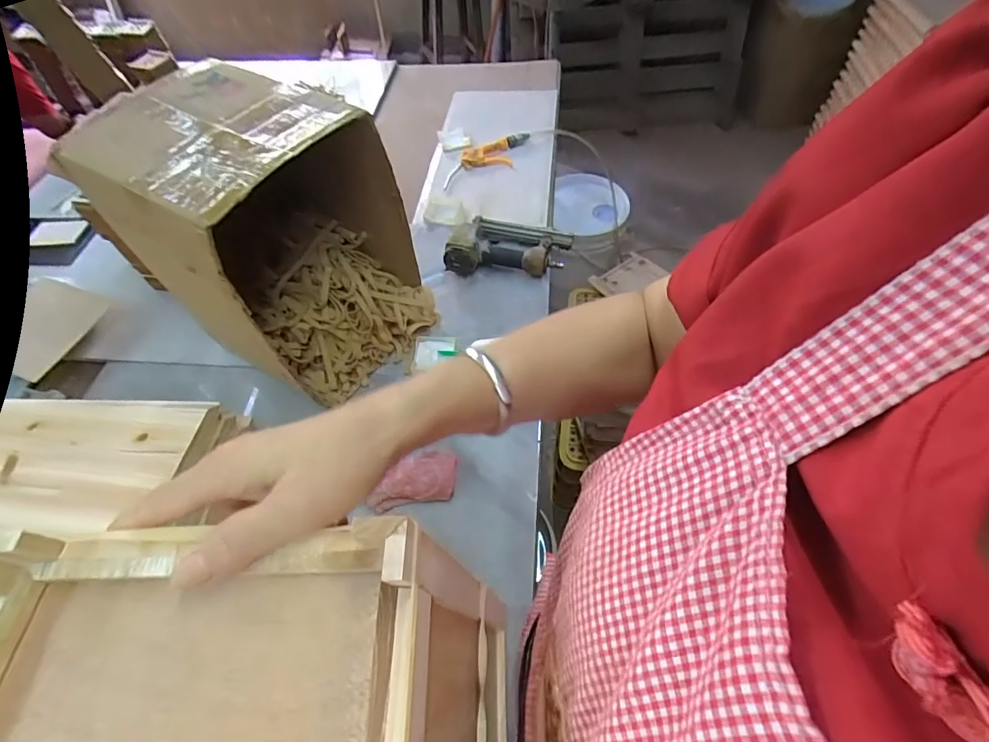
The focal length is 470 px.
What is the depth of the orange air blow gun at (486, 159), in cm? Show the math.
Edges: (443, 189), (530, 134)
True size: about 24.9 cm
Size in the image = sqrt((530 - 443)^2 + (189 - 134)^2) = 103 px
Distance = focal length * true size / size in the image = 470 * 24.9 / 103 = 113.6 cm
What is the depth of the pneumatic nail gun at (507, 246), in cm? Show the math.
Edges: (445, 245), (572, 247)
True size: about 25.3 cm
Size in the image = sqrt((572 - 445)^2 + (247 - 245)^2) = 127 px
Distance = focal length * true size / size in the image = 470 * 25.3 / 127 = 93.6 cm
